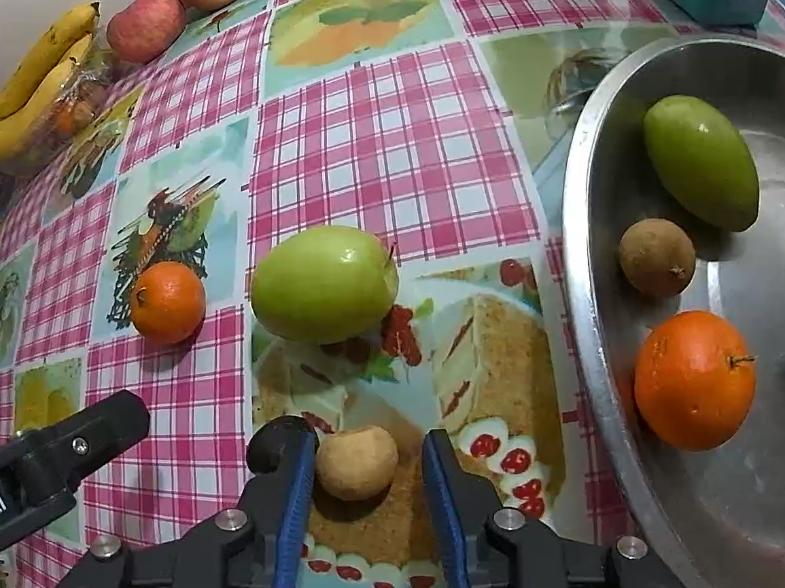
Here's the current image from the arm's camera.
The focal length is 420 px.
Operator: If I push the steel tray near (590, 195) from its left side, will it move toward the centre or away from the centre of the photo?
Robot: away from the centre
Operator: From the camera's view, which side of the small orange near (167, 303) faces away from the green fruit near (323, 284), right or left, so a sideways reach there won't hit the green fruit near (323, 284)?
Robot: left
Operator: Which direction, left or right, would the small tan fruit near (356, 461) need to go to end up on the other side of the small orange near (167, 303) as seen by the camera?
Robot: left
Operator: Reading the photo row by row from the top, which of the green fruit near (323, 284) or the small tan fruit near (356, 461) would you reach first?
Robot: the green fruit
